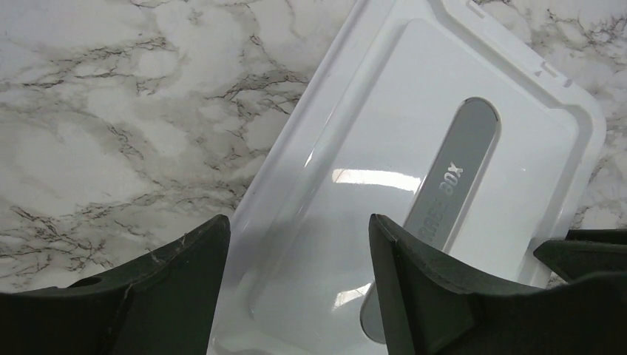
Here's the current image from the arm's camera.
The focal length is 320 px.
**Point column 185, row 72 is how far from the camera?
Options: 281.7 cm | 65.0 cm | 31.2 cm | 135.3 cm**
31.2 cm

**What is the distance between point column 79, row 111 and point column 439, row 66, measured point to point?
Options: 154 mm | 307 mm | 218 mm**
307 mm

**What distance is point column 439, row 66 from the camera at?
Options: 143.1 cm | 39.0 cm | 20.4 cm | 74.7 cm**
20.4 cm

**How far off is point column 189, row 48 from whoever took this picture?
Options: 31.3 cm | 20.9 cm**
31.3 cm

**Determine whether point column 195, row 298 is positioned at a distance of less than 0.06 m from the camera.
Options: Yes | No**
No

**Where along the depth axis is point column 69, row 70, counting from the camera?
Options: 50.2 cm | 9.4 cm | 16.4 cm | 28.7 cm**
28.7 cm

